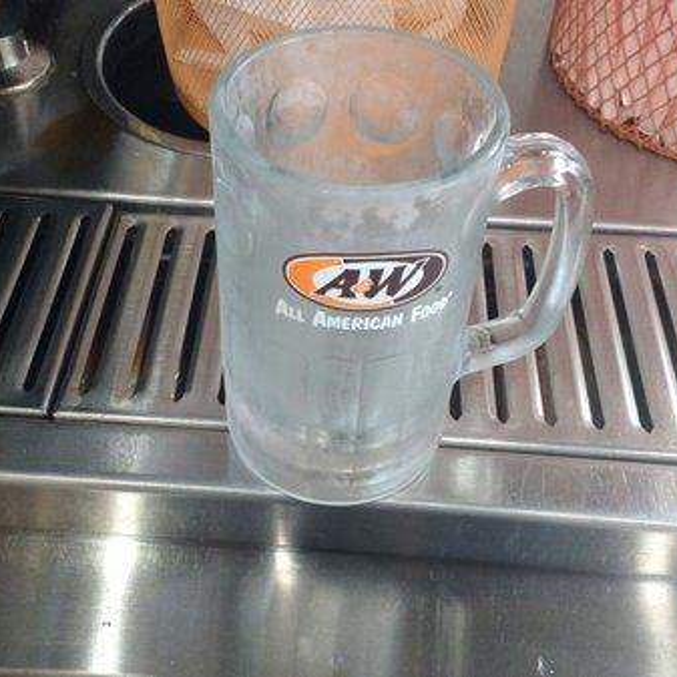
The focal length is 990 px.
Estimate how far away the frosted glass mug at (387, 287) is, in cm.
33.4
